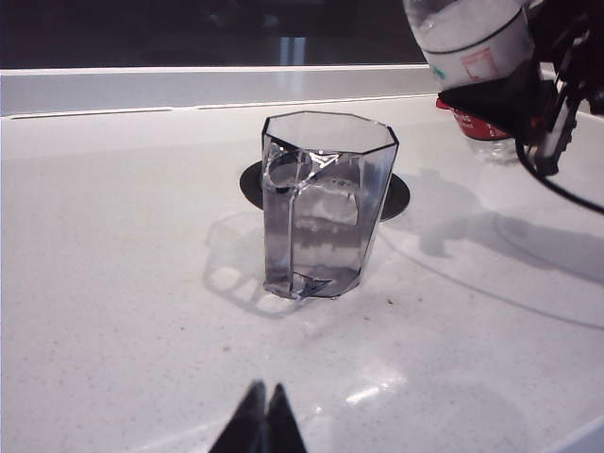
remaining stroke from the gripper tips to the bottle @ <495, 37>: 22.8 cm
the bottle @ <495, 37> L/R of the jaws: Right
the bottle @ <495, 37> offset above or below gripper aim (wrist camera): Up 5.3 cm
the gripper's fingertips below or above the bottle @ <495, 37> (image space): Below
